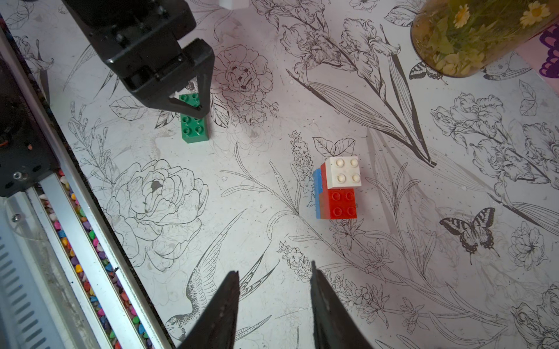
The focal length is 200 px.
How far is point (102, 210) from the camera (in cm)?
27.4
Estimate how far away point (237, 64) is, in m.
0.321
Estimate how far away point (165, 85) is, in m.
0.148
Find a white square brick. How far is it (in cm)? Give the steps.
Pixel: (342, 166)
Opposite edges: (326, 173), (359, 170)
Apparent size = √((359 - 326)² + (173 - 170)²) = 33 px
Real size ≈ 3.6 cm
Depth = focal length × real size / apparent size = 200 × 3.6 / 33 = 21.8 cm
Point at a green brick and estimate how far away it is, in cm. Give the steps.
Pixel: (193, 126)
Opposite edges: (181, 129), (206, 127)
Apparent size = √((206 - 181)² + (129 - 127)²) = 25 px
Real size ≈ 3.4 cm
Depth = focal length × real size / apparent size = 200 × 3.4 / 25 = 27.2 cm
